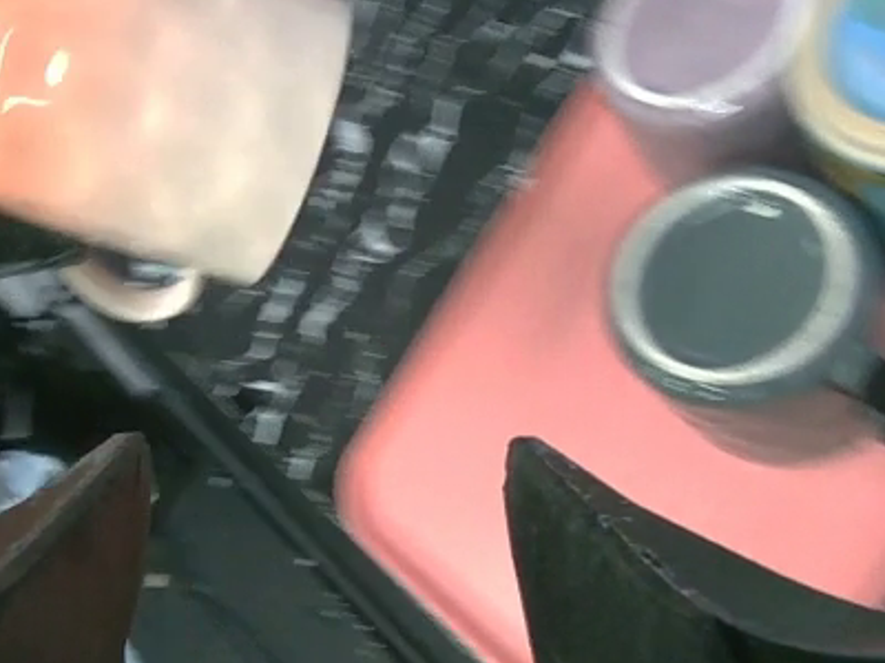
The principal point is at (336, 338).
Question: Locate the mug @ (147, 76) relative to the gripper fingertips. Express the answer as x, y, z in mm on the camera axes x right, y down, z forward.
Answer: (-42, -81, 53)

